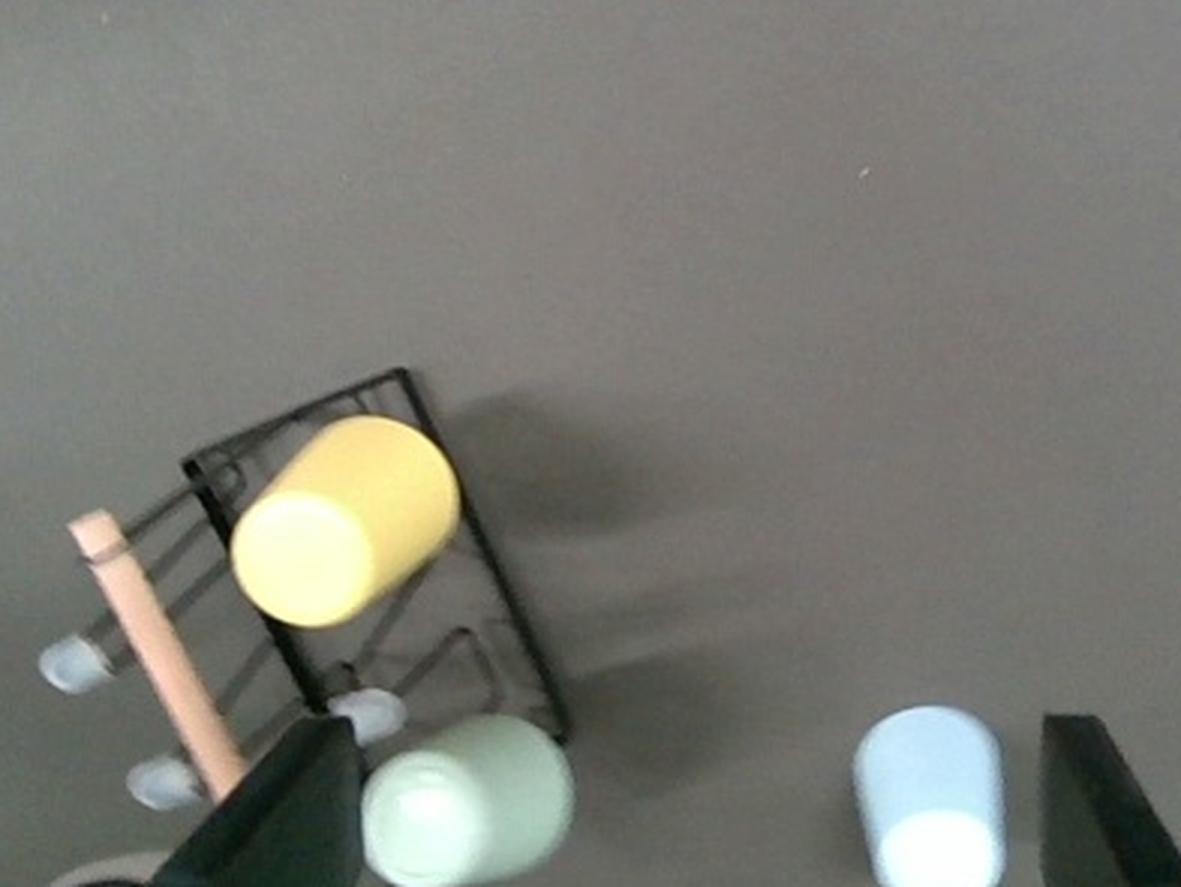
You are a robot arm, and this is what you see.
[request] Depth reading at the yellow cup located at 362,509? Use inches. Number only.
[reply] 18.6
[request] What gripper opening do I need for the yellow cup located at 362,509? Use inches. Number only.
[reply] 2.6
